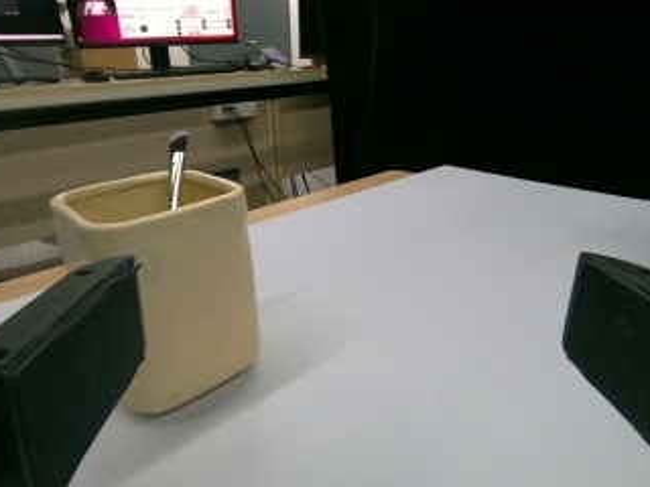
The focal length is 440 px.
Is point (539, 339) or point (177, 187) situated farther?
point (539, 339)

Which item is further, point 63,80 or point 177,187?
point 63,80

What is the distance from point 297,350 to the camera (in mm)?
280

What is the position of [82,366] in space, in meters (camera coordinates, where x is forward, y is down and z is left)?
(0.067, 0.019, 0.038)

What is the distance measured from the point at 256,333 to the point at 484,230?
29.3cm

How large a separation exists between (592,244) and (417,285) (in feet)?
0.617

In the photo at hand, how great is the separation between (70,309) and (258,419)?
179mm

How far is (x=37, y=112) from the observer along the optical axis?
0.934 meters

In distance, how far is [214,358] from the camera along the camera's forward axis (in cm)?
23.5

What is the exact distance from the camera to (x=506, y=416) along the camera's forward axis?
0.225 metres

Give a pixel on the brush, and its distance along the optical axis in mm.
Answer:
(177, 169), 260 mm

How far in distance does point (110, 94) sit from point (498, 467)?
1386 mm

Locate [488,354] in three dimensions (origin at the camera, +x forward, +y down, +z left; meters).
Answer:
(0.273, 0.068, -0.099)

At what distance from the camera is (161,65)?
1.779 m

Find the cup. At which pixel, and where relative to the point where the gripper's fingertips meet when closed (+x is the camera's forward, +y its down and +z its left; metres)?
(165, 283), offset (0.088, 0.011, 0.079)

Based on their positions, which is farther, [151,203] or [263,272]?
[263,272]

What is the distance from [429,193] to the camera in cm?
58.0

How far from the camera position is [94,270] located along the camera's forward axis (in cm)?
7.9

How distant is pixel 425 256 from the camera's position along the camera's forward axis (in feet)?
1.322
